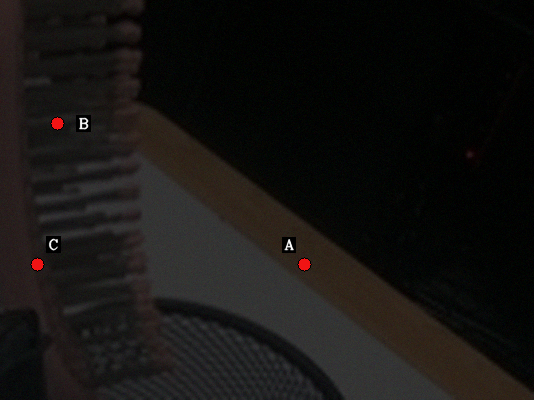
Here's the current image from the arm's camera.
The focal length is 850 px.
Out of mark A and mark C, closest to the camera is mark C.
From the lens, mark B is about 15.4 cm away.
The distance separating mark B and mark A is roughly 41.9 cm.
